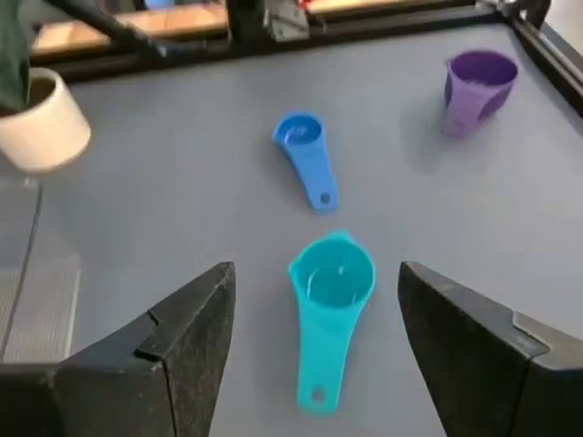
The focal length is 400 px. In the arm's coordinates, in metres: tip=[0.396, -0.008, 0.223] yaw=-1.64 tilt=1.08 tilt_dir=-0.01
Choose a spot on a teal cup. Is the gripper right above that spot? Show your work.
Teal cup: at (329, 282)
Spot straight below the gripper: below the image
Gap right in the image ≈ 0.003 m
Gap up in the image ≈ 0.130 m
Image right, in the arm's axes = (cos(yaw), sin(yaw)) = (cos(-1.64), sin(-1.64)) = (-0.069, -0.998)
Image up, in the arm's axes = (-sin(yaw), cos(yaw)) = (0.998, -0.069)
Move = gap right × image right + gap up × image up = 0.003 × (-0.069, -0.998) + 0.130 × (0.998, -0.069) = (0.130, -0.012) m
Target = tip + move = (0.396, -0.008) + (0.130, -0.012) = (0.526, -0.020) m
Length of the move = √(0.130² + (-0.012)²) = 0.131 m
Lined up (within 0.02 m)? 0.131 ≥ 0.02, so no
